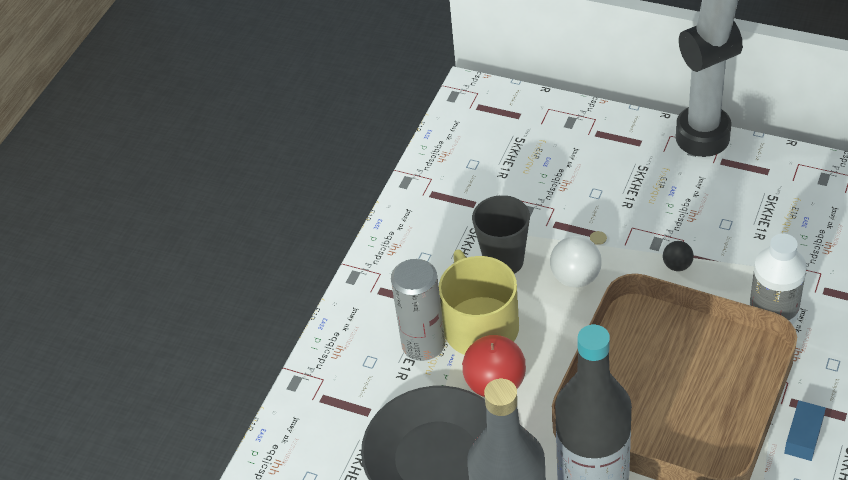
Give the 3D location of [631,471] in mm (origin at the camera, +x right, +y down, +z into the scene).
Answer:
(230, 257, 1632)

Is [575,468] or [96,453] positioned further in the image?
[96,453]

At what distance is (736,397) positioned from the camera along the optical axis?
1.68m

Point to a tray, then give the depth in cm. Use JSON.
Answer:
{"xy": [693, 376], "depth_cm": 170.5}

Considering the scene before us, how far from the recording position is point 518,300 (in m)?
1.80

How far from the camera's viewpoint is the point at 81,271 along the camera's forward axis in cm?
278.8

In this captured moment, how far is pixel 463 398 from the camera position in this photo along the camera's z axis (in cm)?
169.2

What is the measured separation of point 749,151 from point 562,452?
2.024 ft

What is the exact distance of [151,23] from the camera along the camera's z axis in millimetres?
3246

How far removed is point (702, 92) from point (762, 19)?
1303 millimetres

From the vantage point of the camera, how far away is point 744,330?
1.74 meters

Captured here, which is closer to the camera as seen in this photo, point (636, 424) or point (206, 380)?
point (636, 424)

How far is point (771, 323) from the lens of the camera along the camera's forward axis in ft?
5.65

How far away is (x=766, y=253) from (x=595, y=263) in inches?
8.08

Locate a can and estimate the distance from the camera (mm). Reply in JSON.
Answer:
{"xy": [418, 309], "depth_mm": 1677}

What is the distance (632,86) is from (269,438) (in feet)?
2.36

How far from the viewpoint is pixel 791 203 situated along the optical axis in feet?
6.13

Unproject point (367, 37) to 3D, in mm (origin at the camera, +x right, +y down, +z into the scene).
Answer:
(-121, -434, 3155)

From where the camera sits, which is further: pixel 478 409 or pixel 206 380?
pixel 206 380
